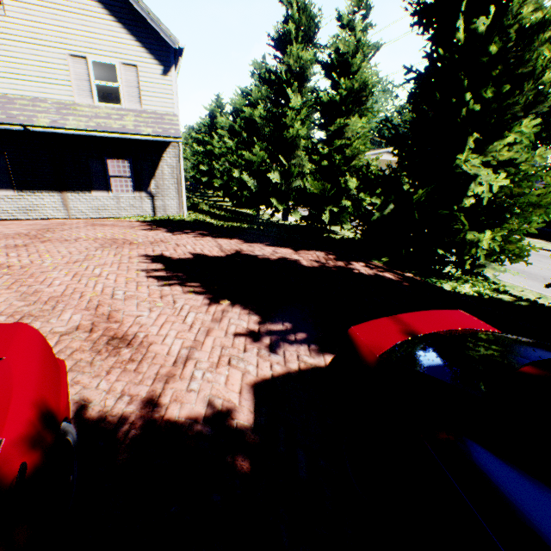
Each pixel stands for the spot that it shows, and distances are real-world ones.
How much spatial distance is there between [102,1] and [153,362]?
13900mm

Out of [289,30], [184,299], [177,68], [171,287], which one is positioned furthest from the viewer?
[289,30]

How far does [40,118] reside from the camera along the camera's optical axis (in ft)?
32.6

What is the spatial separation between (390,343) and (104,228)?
10701 mm

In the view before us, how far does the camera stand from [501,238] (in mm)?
6539

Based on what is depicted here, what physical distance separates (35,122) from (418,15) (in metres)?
12.5

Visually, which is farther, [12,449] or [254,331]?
[254,331]

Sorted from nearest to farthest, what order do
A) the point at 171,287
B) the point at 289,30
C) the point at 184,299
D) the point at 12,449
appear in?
the point at 12,449
the point at 184,299
the point at 171,287
the point at 289,30

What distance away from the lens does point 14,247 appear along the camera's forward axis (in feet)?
24.3

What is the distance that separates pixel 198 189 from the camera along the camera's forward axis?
44031 millimetres

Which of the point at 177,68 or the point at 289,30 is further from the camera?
the point at 289,30

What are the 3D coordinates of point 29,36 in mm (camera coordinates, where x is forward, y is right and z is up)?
(9773, -8720, 8475)

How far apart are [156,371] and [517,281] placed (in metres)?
14.1

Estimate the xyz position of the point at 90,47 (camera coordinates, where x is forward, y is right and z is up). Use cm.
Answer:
(1045, -700, 863)

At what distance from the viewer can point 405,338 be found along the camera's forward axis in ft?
8.36

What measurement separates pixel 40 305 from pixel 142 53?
1165cm

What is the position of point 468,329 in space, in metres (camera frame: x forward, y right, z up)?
(2.74, 1.92, -0.54)

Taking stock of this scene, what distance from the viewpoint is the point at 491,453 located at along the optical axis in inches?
58.4

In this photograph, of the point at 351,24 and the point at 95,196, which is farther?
the point at 95,196

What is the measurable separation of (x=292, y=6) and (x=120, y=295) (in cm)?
1744

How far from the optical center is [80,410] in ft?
9.02

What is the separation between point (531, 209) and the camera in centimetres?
729

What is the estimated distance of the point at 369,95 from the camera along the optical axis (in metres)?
11.1
